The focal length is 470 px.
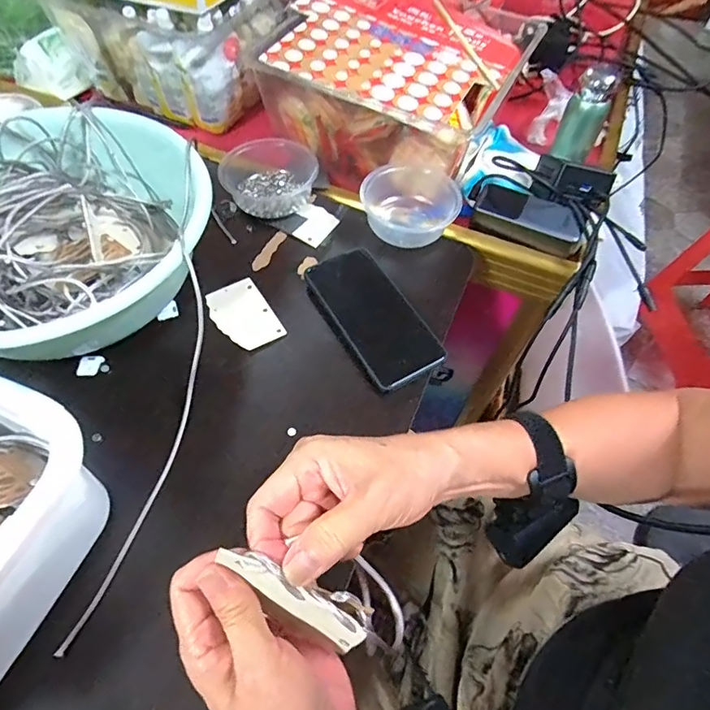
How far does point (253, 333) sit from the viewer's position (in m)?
0.472

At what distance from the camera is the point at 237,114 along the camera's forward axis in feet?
2.326

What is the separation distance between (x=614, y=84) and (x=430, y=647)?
0.720 metres

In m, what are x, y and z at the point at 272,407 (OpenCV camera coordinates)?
(-0.075, 0.048, 0.430)

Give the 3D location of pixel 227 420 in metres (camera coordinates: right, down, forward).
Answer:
(-0.113, 0.058, 0.416)

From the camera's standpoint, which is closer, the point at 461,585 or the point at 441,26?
the point at 461,585

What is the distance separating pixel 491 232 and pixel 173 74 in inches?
18.79

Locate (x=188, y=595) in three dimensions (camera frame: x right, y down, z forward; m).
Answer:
(-0.089, 0.129, 0.252)

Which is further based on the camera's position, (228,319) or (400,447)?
(228,319)

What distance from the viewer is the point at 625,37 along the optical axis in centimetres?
79.8

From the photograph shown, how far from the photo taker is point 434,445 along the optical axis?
28.0 cm

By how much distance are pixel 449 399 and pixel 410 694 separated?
0.543 m

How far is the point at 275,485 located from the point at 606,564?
383 mm

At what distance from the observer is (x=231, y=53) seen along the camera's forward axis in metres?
0.642

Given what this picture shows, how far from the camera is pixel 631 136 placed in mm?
1092

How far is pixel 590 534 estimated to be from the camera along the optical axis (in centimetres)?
53.7

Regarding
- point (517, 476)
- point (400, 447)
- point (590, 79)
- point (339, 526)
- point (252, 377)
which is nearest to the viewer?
point (339, 526)

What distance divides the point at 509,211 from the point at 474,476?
0.411m

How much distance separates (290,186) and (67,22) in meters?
0.411

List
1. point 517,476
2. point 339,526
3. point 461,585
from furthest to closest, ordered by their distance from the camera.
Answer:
point 461,585
point 517,476
point 339,526

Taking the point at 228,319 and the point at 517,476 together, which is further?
the point at 228,319

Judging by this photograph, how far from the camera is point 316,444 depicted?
26.3 centimetres

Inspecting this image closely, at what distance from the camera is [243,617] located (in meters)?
0.240
